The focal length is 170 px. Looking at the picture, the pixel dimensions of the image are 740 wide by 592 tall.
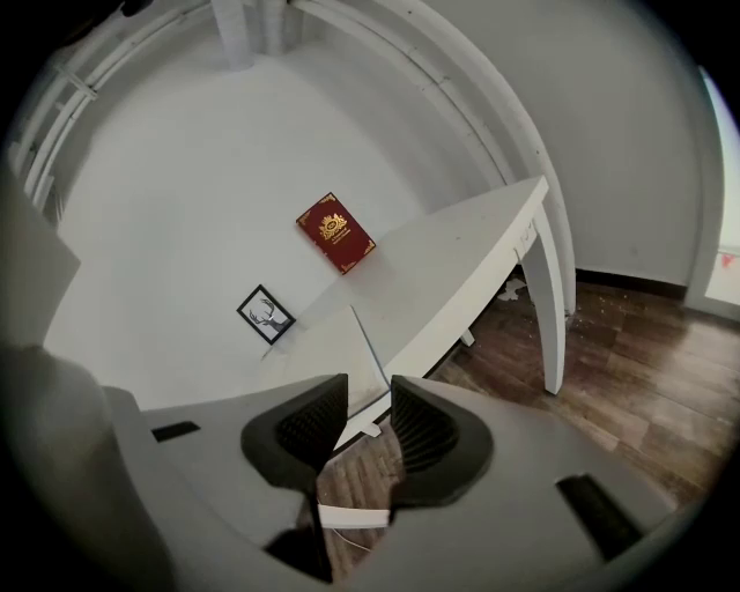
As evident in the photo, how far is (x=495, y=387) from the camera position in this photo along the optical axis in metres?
0.61

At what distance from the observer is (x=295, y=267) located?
0.64 meters

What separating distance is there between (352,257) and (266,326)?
435 millimetres

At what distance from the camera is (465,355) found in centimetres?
84.0

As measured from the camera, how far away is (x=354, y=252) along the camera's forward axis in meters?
0.65

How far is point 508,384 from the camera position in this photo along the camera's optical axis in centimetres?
58.4

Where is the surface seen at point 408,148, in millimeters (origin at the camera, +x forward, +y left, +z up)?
(666, -180, 677)

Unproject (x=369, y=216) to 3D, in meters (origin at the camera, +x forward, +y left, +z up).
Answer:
(0.683, 0.002, 0.317)

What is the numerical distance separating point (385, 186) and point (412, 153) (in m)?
0.24

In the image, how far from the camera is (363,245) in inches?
25.70

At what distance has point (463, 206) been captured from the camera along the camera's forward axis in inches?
12.29

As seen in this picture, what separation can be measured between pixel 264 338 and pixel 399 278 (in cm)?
63.1

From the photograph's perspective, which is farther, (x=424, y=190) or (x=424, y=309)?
(x=424, y=190)

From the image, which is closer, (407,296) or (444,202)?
(407,296)

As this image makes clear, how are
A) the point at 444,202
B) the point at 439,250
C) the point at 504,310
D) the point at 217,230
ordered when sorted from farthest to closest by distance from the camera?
the point at 504,310
the point at 444,202
the point at 217,230
the point at 439,250

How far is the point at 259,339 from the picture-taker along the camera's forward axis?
637mm

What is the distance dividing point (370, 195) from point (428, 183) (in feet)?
0.98

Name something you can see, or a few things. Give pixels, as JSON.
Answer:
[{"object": "notebook", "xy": [330, 357]}]
